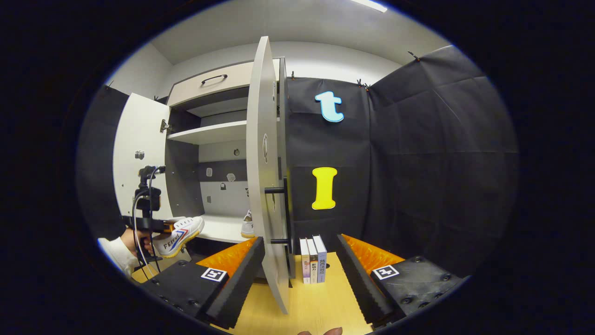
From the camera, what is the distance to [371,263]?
7.8cm

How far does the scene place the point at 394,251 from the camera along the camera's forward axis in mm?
682

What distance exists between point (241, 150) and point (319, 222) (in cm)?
76.6

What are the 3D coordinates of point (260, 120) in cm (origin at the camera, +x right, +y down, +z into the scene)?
(-5.6, -8.3, 20.1)

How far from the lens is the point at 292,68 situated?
94.0cm

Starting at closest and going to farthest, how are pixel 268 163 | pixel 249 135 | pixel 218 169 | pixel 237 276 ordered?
pixel 237 276 → pixel 249 135 → pixel 268 163 → pixel 218 169

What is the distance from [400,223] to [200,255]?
113.4cm

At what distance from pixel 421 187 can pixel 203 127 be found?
103.6 cm

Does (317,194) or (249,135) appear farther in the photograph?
(317,194)

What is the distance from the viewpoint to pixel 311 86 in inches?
37.57

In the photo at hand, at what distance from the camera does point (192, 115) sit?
58.4 cm

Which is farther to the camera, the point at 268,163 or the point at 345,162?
the point at 345,162

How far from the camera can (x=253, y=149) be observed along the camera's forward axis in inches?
7.22

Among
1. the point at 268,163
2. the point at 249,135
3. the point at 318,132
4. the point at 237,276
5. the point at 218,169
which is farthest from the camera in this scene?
the point at 318,132

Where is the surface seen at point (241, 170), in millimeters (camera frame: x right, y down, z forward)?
(-290, -3, 712)

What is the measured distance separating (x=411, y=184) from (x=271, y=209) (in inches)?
30.94

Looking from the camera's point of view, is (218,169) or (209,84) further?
(218,169)

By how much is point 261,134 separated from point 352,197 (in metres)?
0.982

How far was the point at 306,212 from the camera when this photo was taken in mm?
1007

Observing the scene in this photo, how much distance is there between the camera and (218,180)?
2.327ft

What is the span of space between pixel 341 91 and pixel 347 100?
0.094m

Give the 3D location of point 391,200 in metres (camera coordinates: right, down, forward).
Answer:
(0.598, 0.213, 0.808)

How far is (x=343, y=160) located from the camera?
100.5 centimetres
